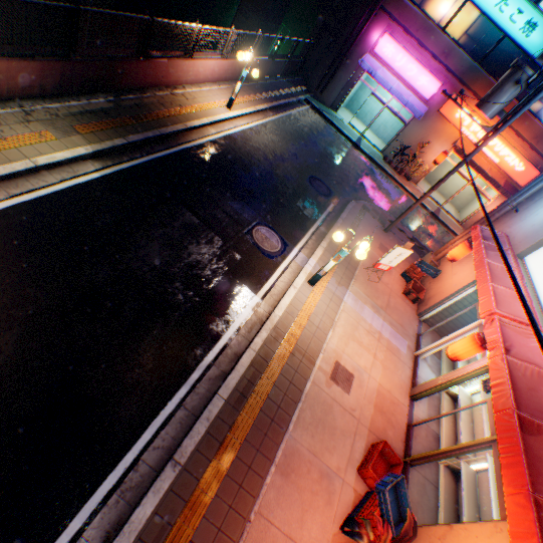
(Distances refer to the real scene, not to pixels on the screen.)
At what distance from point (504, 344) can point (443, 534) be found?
3.72m

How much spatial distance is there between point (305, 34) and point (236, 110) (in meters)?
39.8

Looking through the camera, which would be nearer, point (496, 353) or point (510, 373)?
point (510, 373)

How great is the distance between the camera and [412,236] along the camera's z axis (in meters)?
16.8

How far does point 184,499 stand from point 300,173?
1292cm

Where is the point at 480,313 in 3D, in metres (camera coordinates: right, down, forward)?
(4.89, 1.00, 7.45)

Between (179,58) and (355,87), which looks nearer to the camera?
(179,58)

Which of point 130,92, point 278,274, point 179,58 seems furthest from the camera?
point 179,58

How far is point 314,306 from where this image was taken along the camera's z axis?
9384mm

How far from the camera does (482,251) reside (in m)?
9.49

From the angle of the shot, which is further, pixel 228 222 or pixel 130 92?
pixel 130 92

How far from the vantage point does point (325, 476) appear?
253 inches

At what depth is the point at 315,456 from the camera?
6.58 metres

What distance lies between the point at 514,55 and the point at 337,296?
18.5m

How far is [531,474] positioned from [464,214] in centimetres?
2334

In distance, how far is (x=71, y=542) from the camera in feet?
13.8

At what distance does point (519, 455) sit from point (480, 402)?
9.80ft

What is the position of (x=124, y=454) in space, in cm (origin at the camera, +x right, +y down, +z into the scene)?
(-236, 296, 511)

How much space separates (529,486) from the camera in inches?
162

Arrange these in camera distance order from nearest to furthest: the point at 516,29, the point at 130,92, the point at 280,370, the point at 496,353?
the point at 496,353 < the point at 280,370 < the point at 130,92 < the point at 516,29

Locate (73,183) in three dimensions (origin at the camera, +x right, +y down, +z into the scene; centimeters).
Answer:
(-471, -209, 778)

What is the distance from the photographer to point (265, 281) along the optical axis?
364 inches

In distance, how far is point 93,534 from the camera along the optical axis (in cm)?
436
